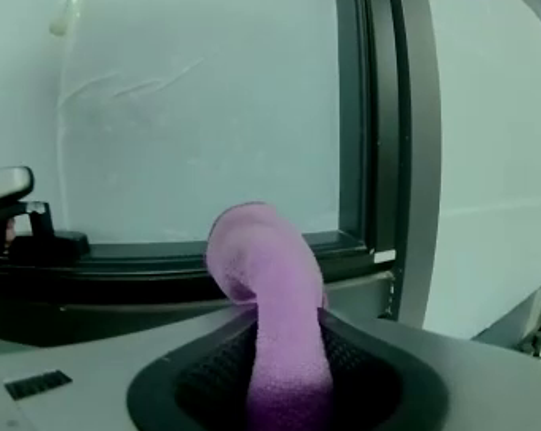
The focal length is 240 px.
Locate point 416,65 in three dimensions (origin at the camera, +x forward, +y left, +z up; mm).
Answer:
(234, -182, 189)

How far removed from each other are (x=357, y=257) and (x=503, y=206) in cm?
48.0

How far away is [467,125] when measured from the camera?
348 mm

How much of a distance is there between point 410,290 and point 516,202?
1.575 feet

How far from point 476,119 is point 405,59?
10.70 inches

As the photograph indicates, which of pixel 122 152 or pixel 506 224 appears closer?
pixel 122 152

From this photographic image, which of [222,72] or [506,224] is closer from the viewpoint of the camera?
[222,72]

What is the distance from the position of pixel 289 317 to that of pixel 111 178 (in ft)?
0.96

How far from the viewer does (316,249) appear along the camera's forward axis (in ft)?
0.93

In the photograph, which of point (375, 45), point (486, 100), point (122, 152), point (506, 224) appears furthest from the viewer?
point (506, 224)

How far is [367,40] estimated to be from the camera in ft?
0.77

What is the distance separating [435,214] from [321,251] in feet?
0.55

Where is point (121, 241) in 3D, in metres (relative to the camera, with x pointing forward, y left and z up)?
(0.295, 0.196, -0.037)

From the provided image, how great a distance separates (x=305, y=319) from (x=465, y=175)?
1.541 ft

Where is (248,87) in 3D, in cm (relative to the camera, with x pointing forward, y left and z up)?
(28.9, 3.2, 16.6)

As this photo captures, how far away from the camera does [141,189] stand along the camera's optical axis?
0.949ft

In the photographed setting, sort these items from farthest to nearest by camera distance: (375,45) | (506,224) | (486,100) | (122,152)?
(506,224)
(486,100)
(122,152)
(375,45)

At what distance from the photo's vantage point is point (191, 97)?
278 millimetres

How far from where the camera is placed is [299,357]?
0.09 meters

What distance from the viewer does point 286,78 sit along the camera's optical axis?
0.29 meters

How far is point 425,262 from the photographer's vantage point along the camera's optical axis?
290mm

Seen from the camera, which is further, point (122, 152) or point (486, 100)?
point (486, 100)

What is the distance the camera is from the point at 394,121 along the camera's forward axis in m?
0.25
